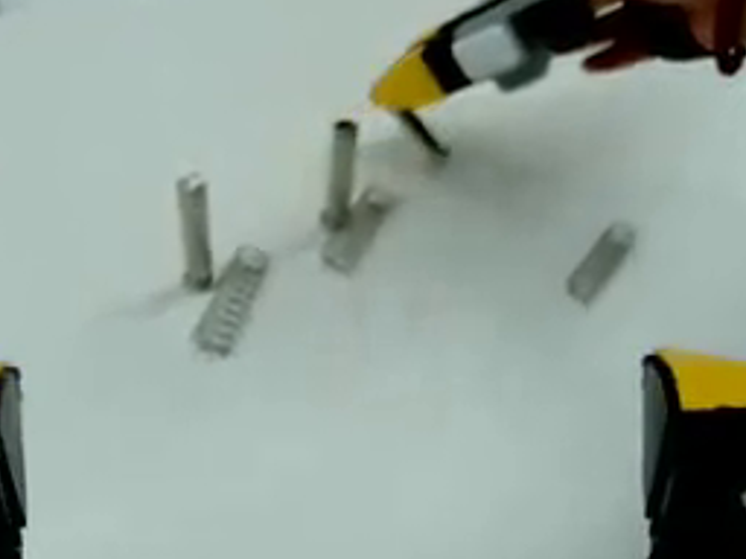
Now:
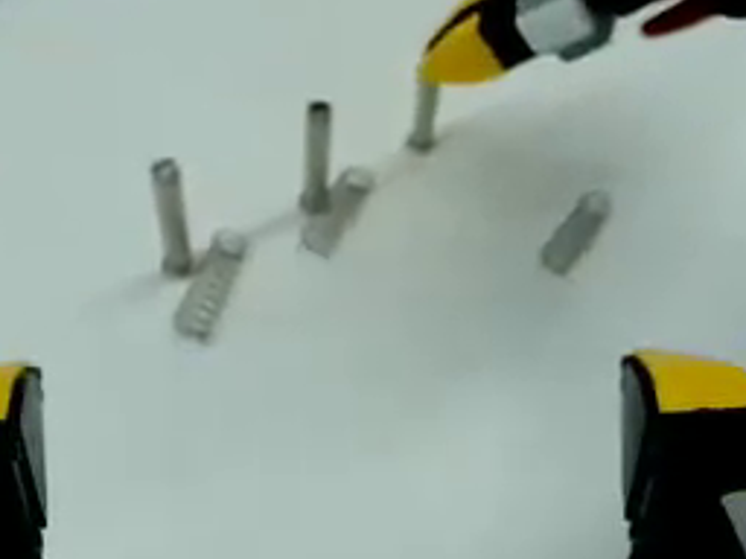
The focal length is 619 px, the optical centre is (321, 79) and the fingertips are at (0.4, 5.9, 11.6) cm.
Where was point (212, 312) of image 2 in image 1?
[234, 326]
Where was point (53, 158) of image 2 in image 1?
[70, 166]
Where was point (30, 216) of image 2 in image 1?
[46, 224]
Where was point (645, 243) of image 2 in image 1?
[665, 266]
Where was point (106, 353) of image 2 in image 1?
[121, 364]
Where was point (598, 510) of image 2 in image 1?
[614, 514]
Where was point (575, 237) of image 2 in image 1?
[600, 265]
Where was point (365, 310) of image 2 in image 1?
[384, 328]
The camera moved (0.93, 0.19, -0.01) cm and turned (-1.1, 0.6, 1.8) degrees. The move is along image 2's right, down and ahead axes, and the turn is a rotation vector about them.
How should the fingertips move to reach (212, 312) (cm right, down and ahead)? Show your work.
Match in image 1: (234, 326)
Lens distortion: large, but it mostly cancels out here
Without the rotation = (234, 326) rotated by (1.1, -0.6, -1.8) degrees = (236, 315)
Shift in x = 236 - 212 = 24 px
Pixels from centre = 236 - 321 = -85 px
Depth = (focal length × move right - pixels from centre × move ahead) / shift = (619 × 0.93 - (-85) × (-0.01)) / 24 = (575.67 - 0.85) / 24 = 574.82 / 24 = 24.0 cm
Right of the camera ≈ -4.5 cm
Down from the camera ≈ 9.6 cm
Offset = (right, down, depth) - fingertips = (-4.5, 9.6, 24.0) - (0.4, 5.9, 11.6) = (-4.9, 3.7, 12.4) cm
Between the fingers? no
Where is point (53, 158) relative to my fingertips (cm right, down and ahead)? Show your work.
Match in image 1: (70, 166)
Lens distortion: too large to triangulate
Estimated depth ≈ 32.5 cm
Right of the camera ≈ -15.1 cm
Down from the camera ≈ 4.5 cm
Offset = (right, down, depth) - fingertips = (-15.1, 4.5, 32.5) - (0.4, 5.9, 11.6) = (-15.5, -1.4, 20.9) cm
Between the fingers? no
